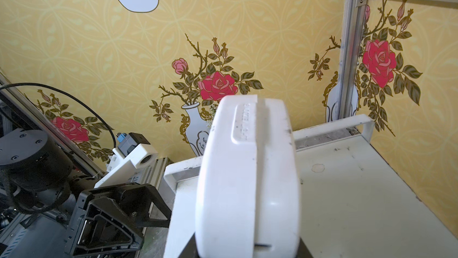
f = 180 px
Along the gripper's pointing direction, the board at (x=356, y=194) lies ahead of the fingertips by 5.0 centimeters.
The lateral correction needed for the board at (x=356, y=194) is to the right.
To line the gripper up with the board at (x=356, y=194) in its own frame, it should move 9.2 centimeters right and 2.1 centimeters down.
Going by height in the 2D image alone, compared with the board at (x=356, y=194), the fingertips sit lower.
